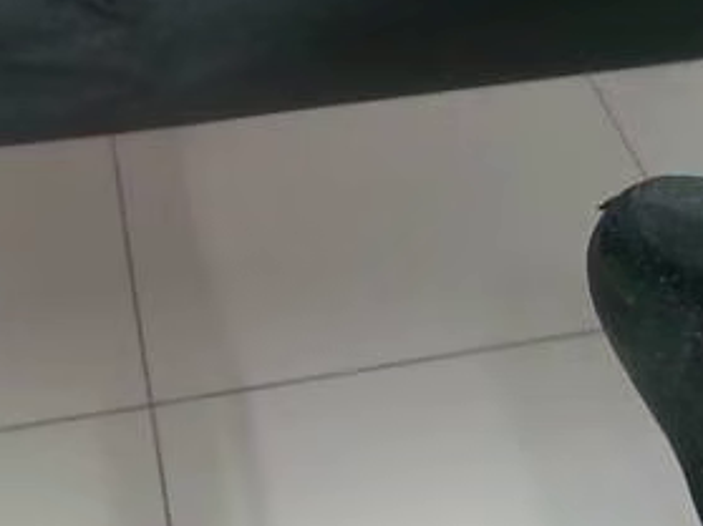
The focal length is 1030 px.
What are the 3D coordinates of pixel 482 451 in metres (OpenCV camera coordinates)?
(0.100, 0.148, 0.850)

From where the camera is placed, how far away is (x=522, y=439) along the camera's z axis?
856 mm

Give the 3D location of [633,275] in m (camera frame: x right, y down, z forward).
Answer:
(0.026, 0.001, 0.100)

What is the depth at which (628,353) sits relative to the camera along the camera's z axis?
10.5 cm

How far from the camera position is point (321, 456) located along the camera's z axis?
83.4 cm

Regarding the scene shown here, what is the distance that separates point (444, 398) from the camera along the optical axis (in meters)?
0.860

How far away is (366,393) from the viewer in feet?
2.804

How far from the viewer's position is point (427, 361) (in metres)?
0.866

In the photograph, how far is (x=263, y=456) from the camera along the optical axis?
2.719ft

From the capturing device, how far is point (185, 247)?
88.6 cm

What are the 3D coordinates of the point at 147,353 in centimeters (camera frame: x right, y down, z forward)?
(-17.0, 7.5, 84.7)

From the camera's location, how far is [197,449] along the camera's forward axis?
82.5 cm
